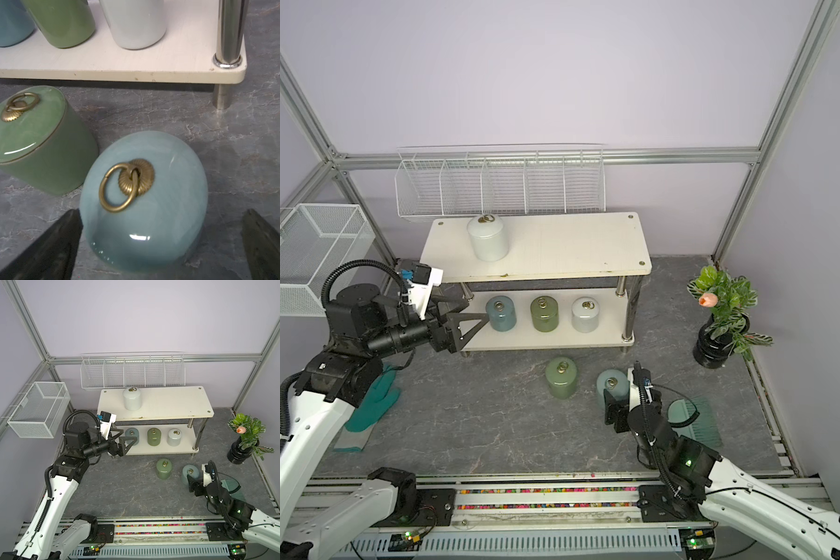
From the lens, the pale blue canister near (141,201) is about 3.9 inches away.
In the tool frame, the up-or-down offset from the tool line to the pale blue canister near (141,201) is 0.2 inches up.
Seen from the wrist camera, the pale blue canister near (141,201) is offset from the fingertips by 0.4 inches left.
